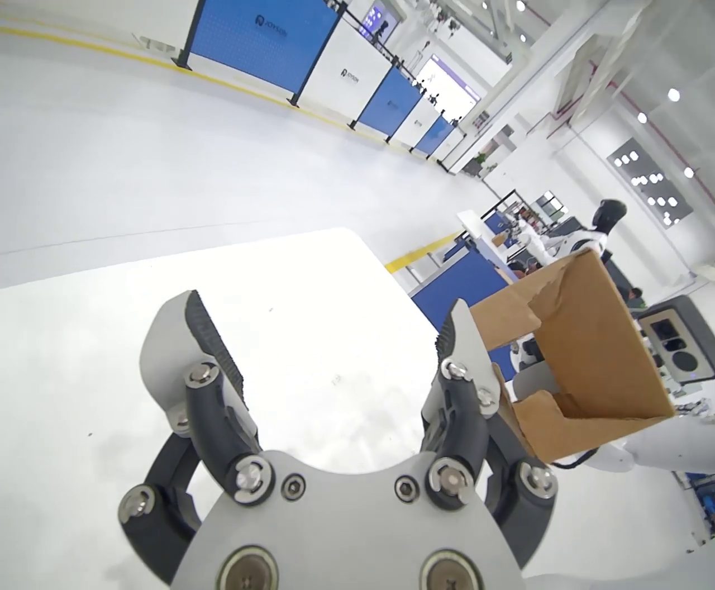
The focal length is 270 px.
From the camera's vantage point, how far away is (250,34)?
7.444 feet

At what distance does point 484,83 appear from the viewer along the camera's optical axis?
508.4 cm

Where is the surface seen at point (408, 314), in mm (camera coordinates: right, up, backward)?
(163, -34, -726)

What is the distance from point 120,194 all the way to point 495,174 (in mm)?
7113

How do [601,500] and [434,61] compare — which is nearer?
[601,500]

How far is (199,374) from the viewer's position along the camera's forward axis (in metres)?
0.078

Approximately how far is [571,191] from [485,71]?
3.024 meters

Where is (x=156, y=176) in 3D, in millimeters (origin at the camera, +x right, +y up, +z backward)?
(-1021, 669, -1372)

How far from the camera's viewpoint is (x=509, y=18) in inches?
174.82

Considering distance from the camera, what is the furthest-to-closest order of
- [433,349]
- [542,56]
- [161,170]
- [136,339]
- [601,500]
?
1. [542,56]
2. [601,500]
3. [161,170]
4. [433,349]
5. [136,339]

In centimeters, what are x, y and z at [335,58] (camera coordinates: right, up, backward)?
(-15.0, 287.8, -302.1)

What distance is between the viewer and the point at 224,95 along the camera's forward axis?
2311 mm

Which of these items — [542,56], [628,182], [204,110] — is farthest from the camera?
[628,182]

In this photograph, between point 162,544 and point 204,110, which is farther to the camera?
point 204,110

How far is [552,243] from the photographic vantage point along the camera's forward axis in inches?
83.80

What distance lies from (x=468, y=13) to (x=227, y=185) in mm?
6489

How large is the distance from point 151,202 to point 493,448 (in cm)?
164.5

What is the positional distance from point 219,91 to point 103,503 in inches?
121.14

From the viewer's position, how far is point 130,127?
4.732 feet

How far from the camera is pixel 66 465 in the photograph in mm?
222

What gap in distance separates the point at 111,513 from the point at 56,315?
0.217 meters

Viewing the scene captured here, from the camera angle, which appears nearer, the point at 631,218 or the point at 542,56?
the point at 542,56

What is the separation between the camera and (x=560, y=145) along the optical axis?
532.6 cm
